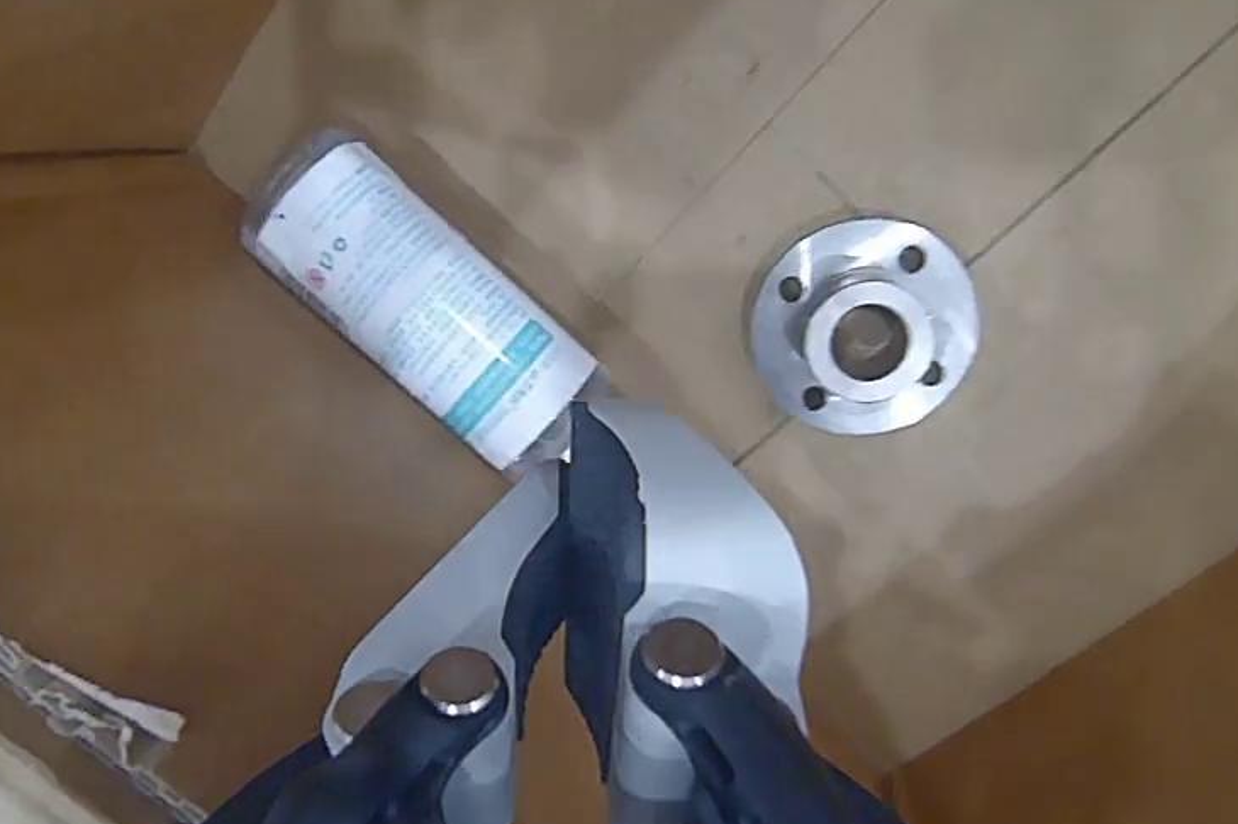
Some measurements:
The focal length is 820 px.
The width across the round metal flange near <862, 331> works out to 5.9 cm.
